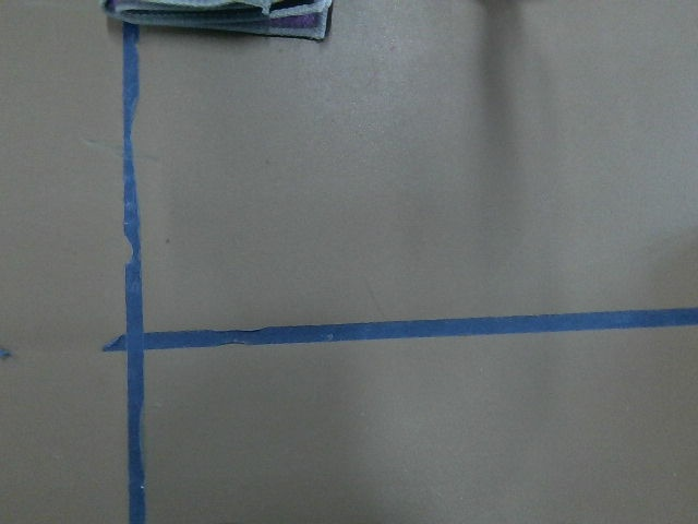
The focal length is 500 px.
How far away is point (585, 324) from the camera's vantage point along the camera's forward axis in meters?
0.291

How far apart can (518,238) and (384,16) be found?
0.154 meters

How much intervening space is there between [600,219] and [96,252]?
296mm

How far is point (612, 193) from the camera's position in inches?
11.58

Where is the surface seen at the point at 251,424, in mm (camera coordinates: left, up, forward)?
(57, -95, 291)

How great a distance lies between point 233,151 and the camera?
0.299 m

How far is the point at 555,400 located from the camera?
28.9 cm

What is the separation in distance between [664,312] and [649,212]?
2.31 inches

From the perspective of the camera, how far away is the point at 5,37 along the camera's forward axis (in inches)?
11.96

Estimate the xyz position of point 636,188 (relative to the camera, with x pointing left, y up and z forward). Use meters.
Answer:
(-0.167, 0.042, 0.294)

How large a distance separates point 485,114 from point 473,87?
0.017 m

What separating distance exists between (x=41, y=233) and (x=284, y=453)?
19.3cm

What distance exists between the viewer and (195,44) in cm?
30.2

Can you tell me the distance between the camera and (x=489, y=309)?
0.958 feet

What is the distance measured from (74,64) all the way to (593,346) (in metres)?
0.349

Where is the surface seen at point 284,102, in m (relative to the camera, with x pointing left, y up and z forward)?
(0.039, 0.094, 0.300)

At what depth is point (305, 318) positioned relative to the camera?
294 mm

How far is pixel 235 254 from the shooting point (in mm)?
296
